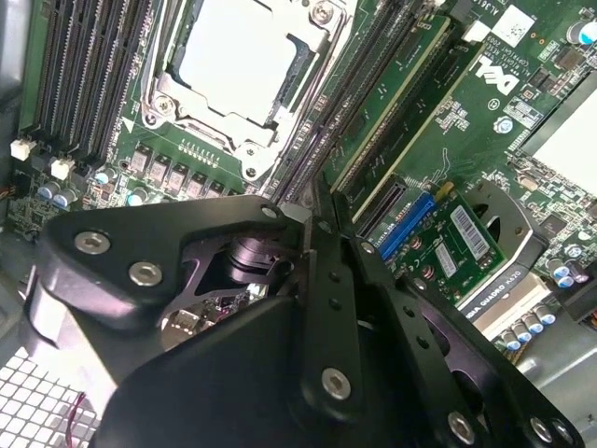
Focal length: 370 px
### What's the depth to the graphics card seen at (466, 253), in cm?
14.6 centimeters.

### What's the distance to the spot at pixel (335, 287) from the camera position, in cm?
9.3 centimeters.

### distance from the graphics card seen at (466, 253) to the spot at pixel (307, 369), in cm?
10.5 centimeters.

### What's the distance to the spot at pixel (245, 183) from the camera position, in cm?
19.8 centimeters.

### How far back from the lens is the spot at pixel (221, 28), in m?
0.154 meters.

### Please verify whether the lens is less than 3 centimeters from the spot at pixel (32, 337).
No.

